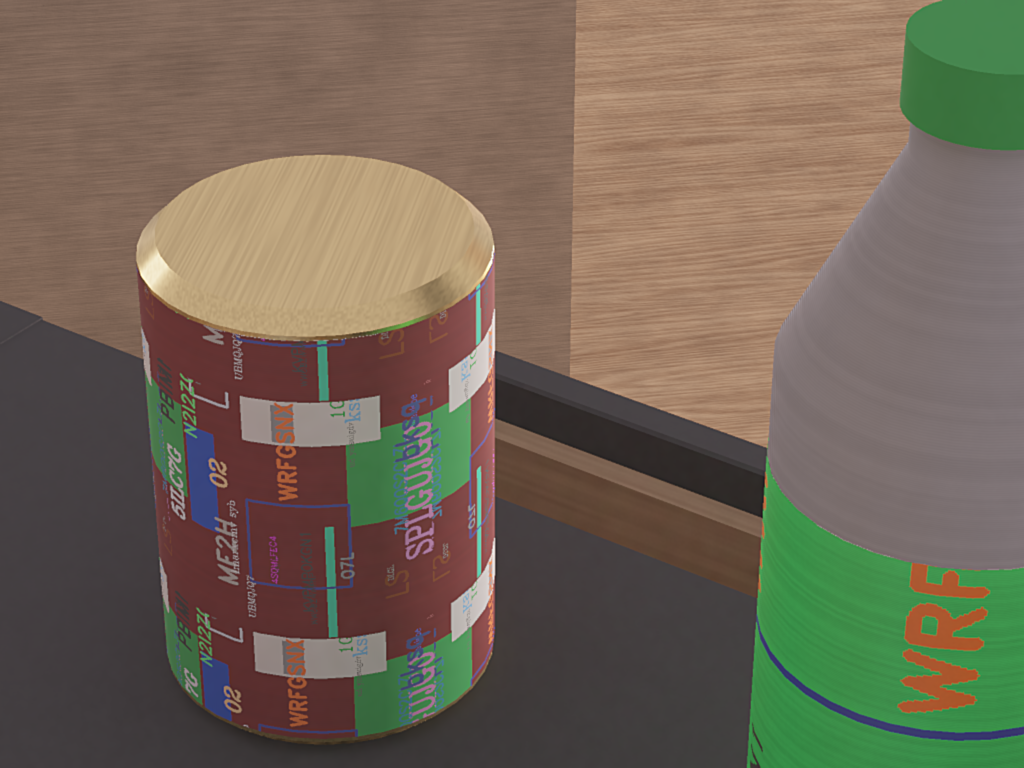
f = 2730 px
Comparing how far the can at (322, 444) and pixel (593, 53) are from the camera, the farther is pixel (593, 53).
The 3D distance between the can at (322, 444) and pixel (548, 364) comes to 6 feet.
Relative to pixel (293, 149), pixel (721, 420) is further back by 3 feet.
